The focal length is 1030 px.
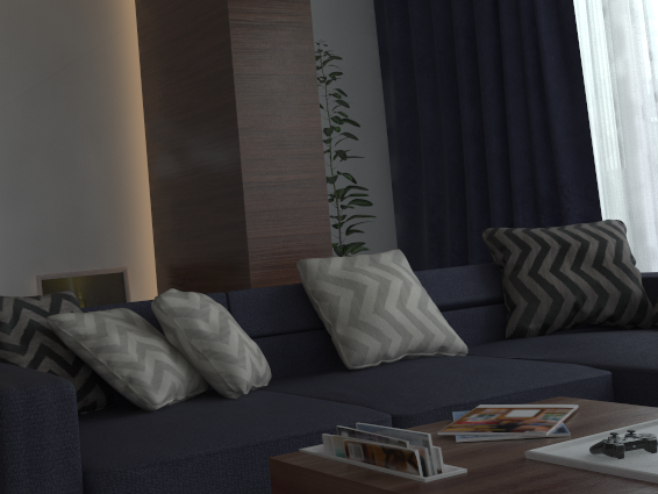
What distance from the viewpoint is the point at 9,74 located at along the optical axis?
5217 millimetres

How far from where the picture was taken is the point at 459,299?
4.02 meters

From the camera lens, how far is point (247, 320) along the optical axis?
138 inches

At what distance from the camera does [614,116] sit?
5.05m

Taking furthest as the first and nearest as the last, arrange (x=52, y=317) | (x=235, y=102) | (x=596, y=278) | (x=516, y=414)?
(x=235, y=102) → (x=596, y=278) → (x=52, y=317) → (x=516, y=414)

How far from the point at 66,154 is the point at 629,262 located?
2.92 m

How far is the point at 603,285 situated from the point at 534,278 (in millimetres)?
260

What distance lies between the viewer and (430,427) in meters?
2.24

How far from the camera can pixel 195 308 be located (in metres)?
3.07

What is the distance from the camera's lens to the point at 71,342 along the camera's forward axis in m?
2.89

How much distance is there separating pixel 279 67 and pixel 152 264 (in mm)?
1471

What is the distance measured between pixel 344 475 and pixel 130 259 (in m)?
3.88

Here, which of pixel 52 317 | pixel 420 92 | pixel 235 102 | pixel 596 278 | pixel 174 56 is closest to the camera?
pixel 52 317

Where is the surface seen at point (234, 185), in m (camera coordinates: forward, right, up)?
(4.69, -0.44, 0.28)

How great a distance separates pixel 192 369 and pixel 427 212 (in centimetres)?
322

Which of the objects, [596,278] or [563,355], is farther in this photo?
[596,278]

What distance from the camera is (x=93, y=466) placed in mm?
2326

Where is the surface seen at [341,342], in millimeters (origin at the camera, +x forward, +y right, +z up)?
(3431, 39, -313)

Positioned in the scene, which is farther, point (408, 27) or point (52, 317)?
point (408, 27)

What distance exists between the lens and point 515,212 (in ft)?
17.9

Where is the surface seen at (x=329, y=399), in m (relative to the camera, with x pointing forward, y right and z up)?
(3.00, 0.00, -0.44)

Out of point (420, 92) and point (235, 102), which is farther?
point (420, 92)

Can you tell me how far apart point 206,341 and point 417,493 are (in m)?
1.44
